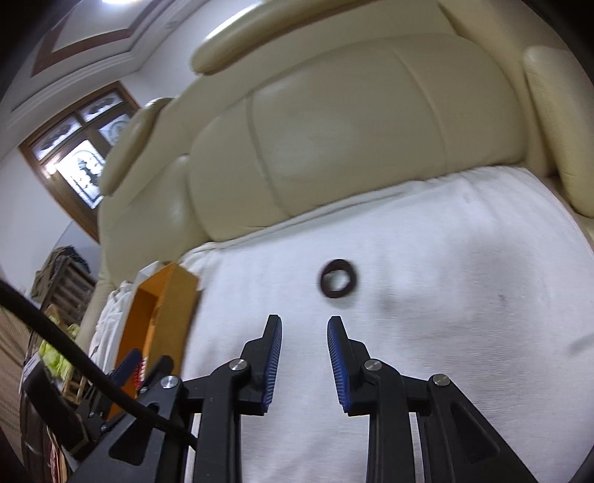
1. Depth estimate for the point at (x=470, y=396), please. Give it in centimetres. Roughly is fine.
Roughly 11 centimetres from the viewpoint.
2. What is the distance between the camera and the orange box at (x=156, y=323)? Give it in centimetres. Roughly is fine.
Maybe 28 centimetres.
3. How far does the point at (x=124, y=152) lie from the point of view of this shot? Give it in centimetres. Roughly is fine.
That's 54 centimetres.
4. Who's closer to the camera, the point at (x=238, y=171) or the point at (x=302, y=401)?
the point at (x=302, y=401)
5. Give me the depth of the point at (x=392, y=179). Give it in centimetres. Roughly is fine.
Estimated at 30 centimetres.
